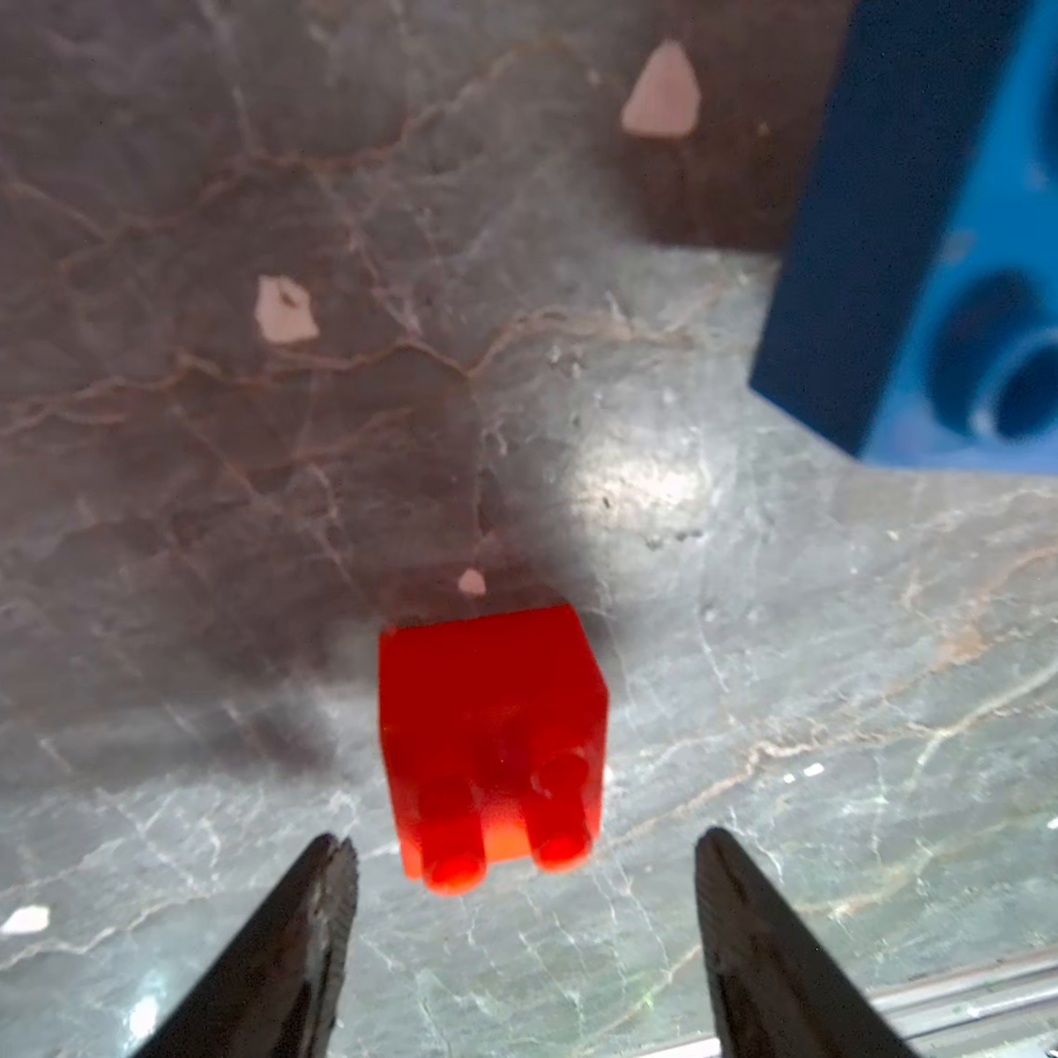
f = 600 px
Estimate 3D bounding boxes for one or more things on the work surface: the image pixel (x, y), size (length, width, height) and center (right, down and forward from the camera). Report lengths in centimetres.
red toy brick: [493, 728]; [3.0, 2.8, 2.4]; [-0.6, 2.9, 9.1] cm

